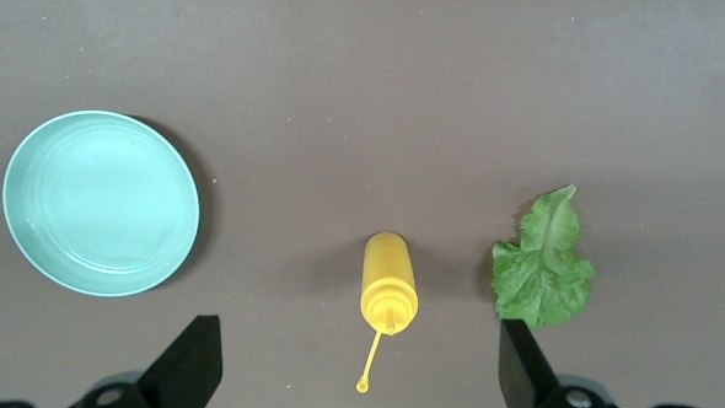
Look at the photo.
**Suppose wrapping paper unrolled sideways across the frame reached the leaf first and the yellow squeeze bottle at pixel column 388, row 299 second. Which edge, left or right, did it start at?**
right

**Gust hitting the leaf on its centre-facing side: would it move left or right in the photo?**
right

